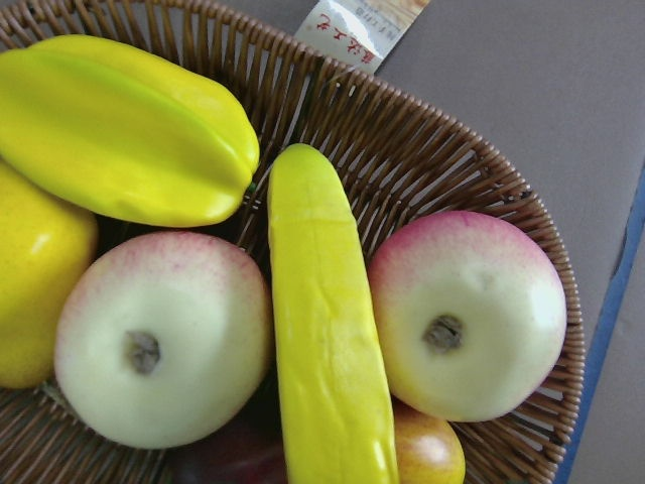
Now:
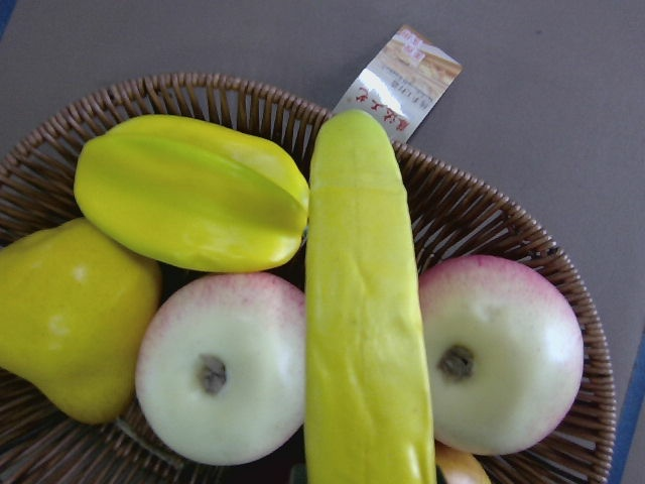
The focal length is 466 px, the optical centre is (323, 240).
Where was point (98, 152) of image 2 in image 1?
[9, 69]
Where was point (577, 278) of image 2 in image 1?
[551, 223]
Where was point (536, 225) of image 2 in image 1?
[510, 166]
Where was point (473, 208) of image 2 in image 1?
[444, 148]
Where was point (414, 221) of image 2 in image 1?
[380, 165]
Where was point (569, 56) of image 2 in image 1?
out of view
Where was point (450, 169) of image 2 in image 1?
[421, 105]
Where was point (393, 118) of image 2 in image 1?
[358, 49]
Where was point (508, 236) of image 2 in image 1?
[480, 179]
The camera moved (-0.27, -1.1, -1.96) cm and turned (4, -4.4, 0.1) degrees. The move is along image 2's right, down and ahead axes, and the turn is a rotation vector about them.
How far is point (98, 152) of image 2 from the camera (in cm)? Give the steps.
Match in image 1: (9, 69)
Lens distortion: small
Without the rotation = (9, 69) rotated by (-4, 4.4, -0.1) degrees = (64, 112)
Parallax in y = 112 - 152 = -40 px
Pixels from centre = 112 - 240 = -128 px
Depth = (focal length * move down - pixels from centre * move ahead) / parallax = (466 * (-1.1) - (-128) * (-1.96)) / (-40) = (-512.6 - 250.88) / (-40) = -763.48 / (-40) = 19.1 cm
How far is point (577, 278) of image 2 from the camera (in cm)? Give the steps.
Match in image 1: (551, 223)
Lens distortion: small
Without the rotation = (551, 223) rotated by (-4, 4.4, -0.1) degrees = (597, 255)
Parallax in y = 255 - 278 = -23 px
Pixels from centre = 255 - 240 = 15 px
Depth = (focal length * move down - pixels from centre * move ahead) / parallax = (466 * (-1.1) - 15 * (-1.96)) / (-23) = (-512.6 - (-29.4)) / (-23) = -483.2 / (-23) = 21.0 cm
